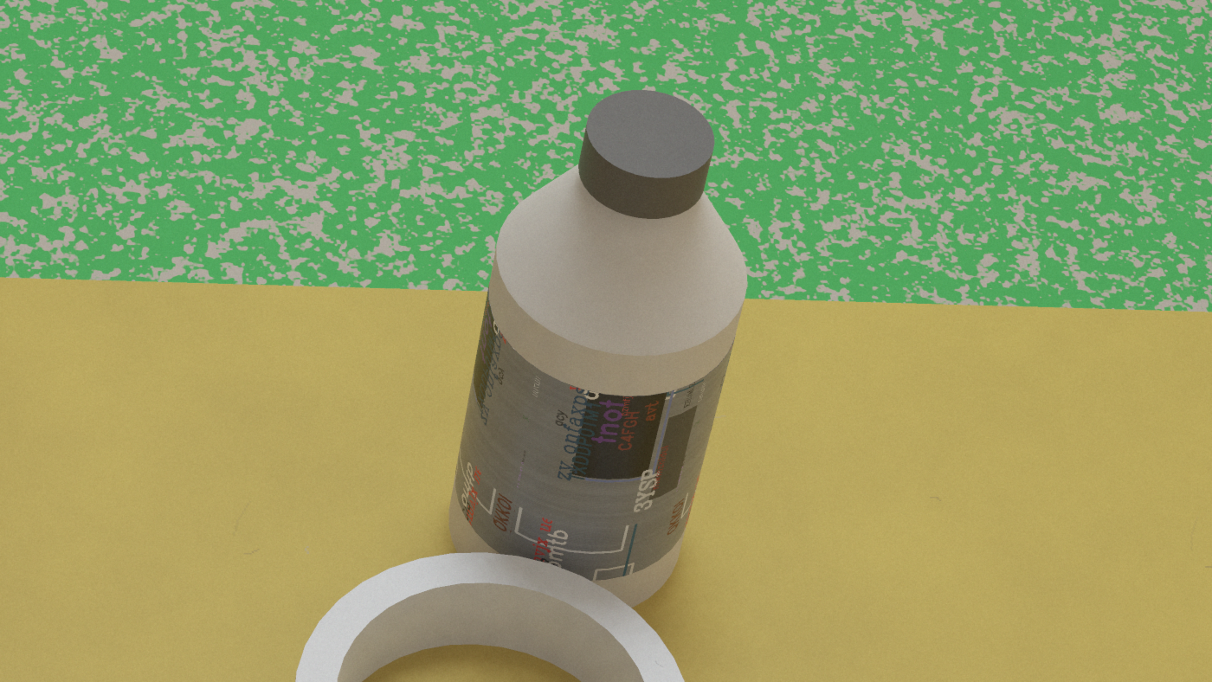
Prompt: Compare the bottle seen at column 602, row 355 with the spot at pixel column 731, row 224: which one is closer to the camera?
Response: bottle seen at column 602, row 355

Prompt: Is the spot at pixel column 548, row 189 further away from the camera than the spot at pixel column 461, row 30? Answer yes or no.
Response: no

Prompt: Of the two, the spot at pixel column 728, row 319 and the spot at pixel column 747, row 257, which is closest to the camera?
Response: spot at pixel column 728, row 319

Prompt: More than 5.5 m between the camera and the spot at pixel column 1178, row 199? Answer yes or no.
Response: no

